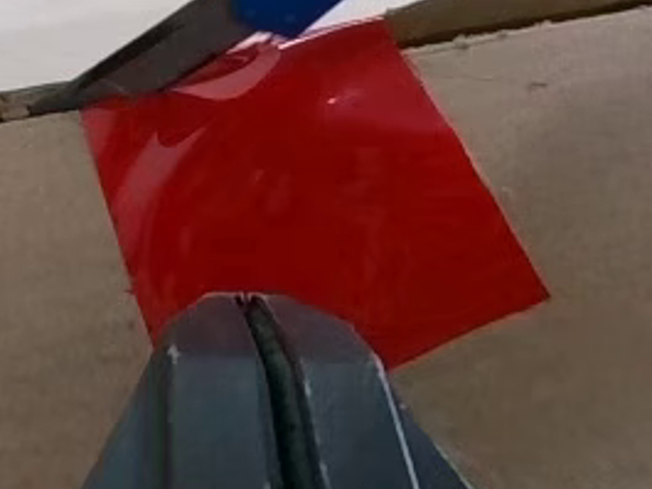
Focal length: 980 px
I'd like the distance from the camera to the surface at 466,293. Answer: 0.119 metres
Tell me the distance from the viewpoint to the surface at 163,389. Answer: 0.072 metres
Let me know whether the surface at 444,77 is farther from the camera than 0.3 metres. (yes/no) Answer: No
So how far away from us is the surface at 426,315 in this picture? Answer: 0.116 metres
need distance the surface at 426,315 to the surface at 77,151 Answer: 0.050 metres
